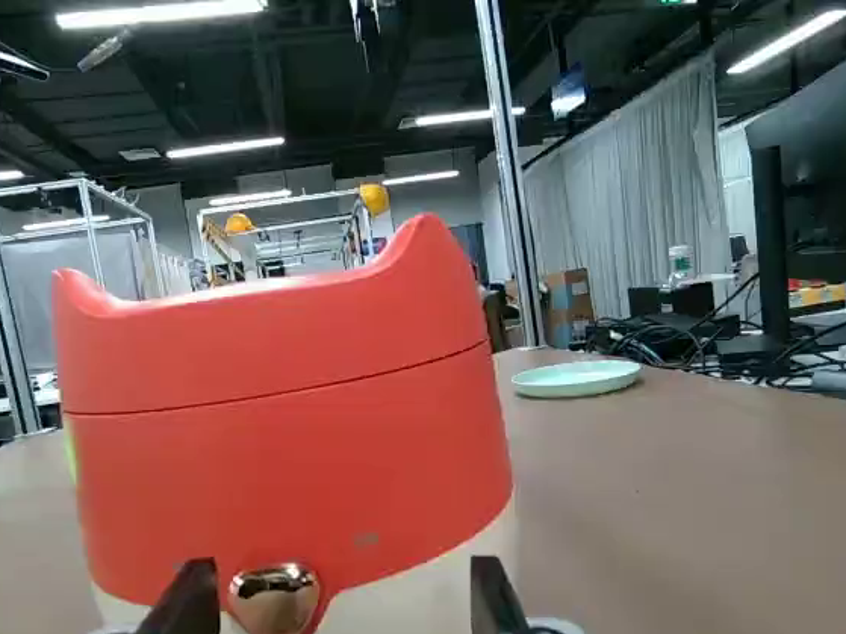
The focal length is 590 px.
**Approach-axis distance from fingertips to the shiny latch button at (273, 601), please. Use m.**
0.009 meters

